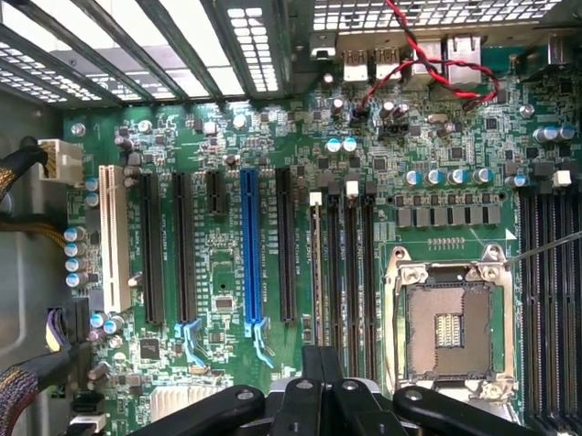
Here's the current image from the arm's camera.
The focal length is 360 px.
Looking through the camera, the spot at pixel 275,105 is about 8.6 inches away.
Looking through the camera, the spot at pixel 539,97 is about 8.4 inches away.
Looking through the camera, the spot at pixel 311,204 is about 7.8 inches away.
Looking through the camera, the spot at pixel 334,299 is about 8.5 inches away.
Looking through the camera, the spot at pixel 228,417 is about 3.3 inches away.
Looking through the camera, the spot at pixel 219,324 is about 8.7 inches away.
